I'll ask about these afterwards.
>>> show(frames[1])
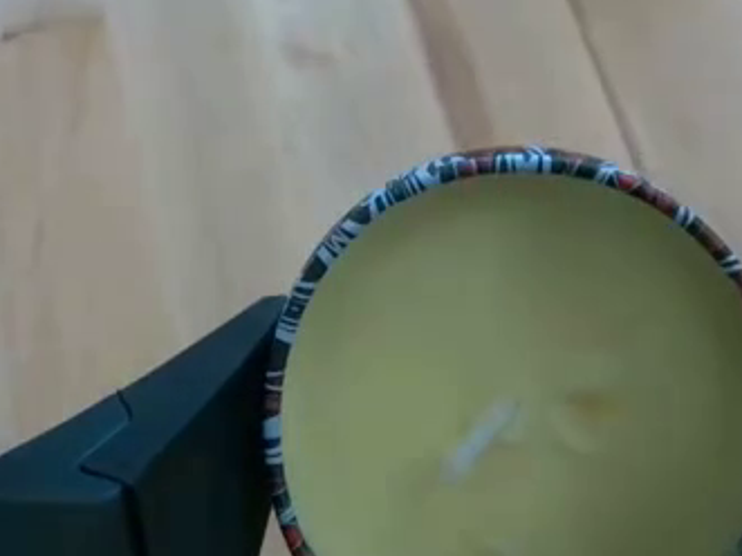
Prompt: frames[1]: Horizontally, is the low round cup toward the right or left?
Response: Right

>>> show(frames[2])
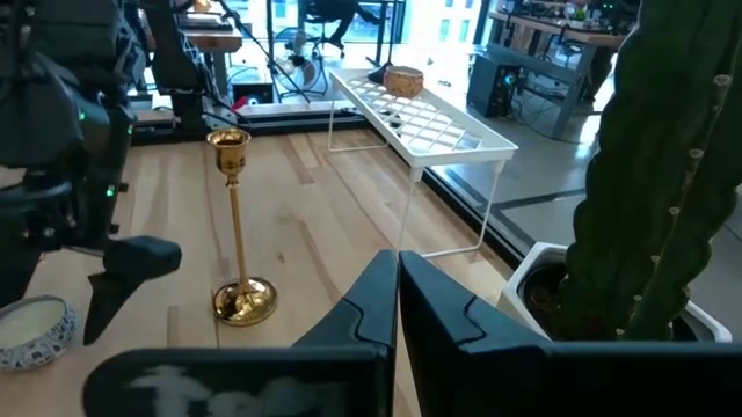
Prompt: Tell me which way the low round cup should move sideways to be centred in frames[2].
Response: Right

